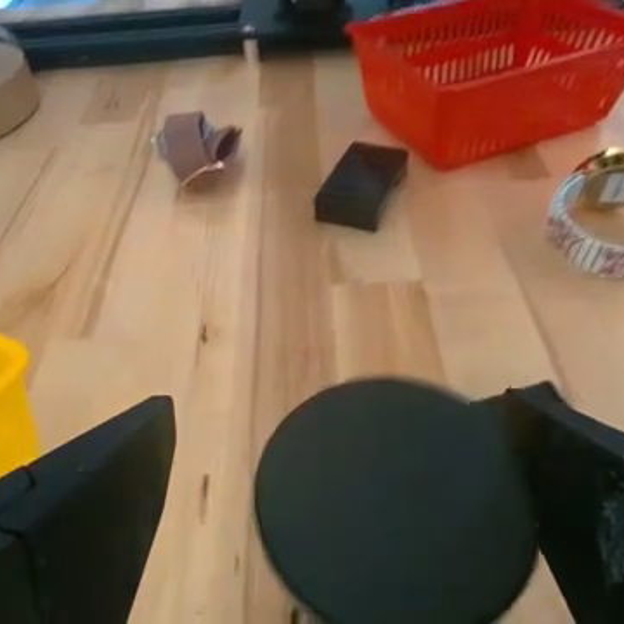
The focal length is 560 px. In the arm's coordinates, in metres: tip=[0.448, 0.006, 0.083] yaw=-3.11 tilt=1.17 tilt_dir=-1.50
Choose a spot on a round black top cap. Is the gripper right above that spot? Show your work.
Round black top cap: at (399, 526)
Going straight down, the gripper lands at: (344, 415)
Gap right in the image ≈ 0.007 m
Gap up in the image ≈ -0.026 m
Image right, in the arm's axes = (cos(yaw), sin(yaw)) = (cos(-3.11), sin(-3.11)) = (-1.000, -0.032)
Image up, in the arm's axes = (-sin(yaw), cos(yaw)) = (0.032, -1.000)
Move = gap right * image right + gap up * image up = 0.007 * (-1.000, -0.032) + (-0.026) * (0.032, -1.000) = (-0.008, 0.026) m
Goal = tip + move = (0.448, 0.006) + (-0.008, 0.026) = (0.440, 0.032) m
Distance to move = sqrt((-0.008)^2 + 0.026^2) = 0.027 m
Lined up (within 0.02 m)? 0.027 >= 0.02, so no
